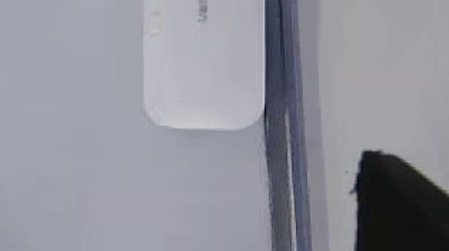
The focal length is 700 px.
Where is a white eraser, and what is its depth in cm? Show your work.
Position in the image: (203, 40)
Opposite edges: (145, 2), (264, 3)
Apparent size = √((264 − 145)² + (3 − 2)²) = 119 px
Real size ≈ 6.0 cm
Distance from the camera = focal length × real size / apparent size = 700 × 6.0 / 119 = 35.3 cm
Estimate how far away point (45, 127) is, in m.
0.391
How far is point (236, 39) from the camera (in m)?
0.348
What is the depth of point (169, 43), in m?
0.353
